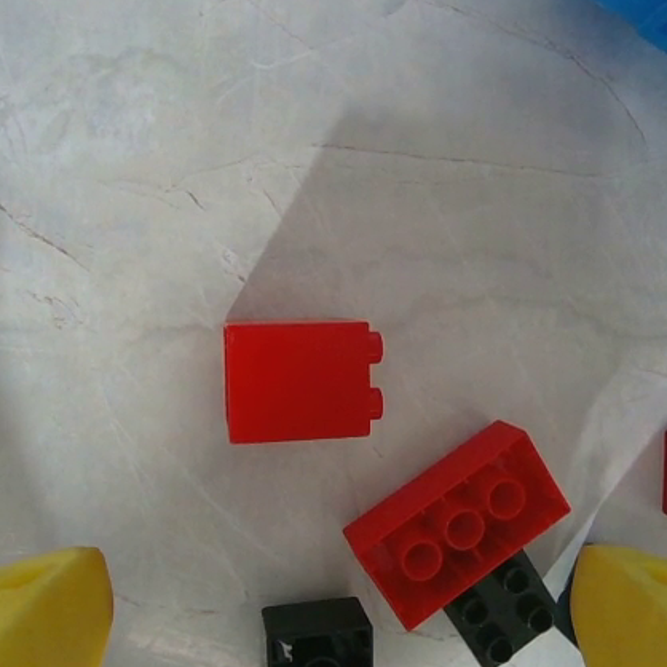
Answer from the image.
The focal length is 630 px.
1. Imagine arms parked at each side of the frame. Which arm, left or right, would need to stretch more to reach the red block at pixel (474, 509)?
left
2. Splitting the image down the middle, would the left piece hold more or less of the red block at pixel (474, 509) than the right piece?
less
